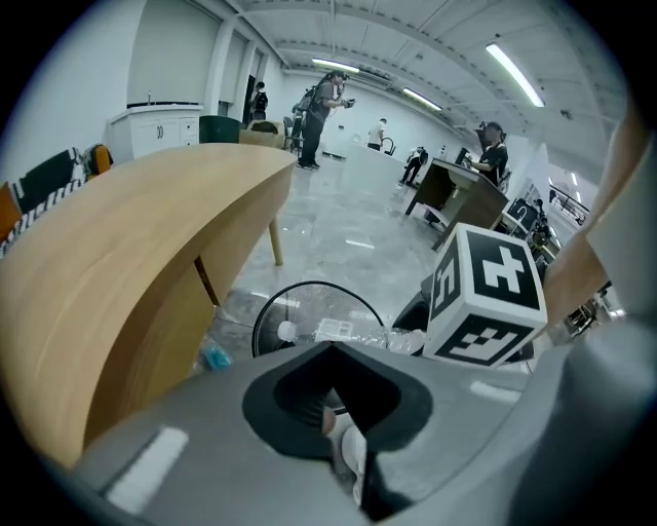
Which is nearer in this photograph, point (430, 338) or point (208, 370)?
point (430, 338)

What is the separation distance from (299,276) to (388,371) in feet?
2.022

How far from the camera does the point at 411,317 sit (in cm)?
20.2

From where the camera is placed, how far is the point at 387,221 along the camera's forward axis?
55.96 inches

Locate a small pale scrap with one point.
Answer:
(349, 453)

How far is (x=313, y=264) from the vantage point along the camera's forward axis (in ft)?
2.427

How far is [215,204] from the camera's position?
0.107 meters

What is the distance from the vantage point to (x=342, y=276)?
2.397ft

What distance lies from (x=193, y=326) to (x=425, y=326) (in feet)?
0.929

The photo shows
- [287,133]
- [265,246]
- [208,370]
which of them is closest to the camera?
[208,370]

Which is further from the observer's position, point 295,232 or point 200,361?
point 295,232

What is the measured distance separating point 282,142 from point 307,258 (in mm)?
2840

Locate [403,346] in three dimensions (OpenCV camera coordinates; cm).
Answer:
(10.4, 11.6, 19.3)

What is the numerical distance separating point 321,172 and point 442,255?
8.613 feet

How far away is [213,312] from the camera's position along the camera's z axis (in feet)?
0.528

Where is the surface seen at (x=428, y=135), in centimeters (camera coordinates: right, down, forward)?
(315.3, -417.4, 361.8)

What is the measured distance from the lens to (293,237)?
33.36 inches

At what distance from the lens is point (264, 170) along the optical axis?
20.6 cm
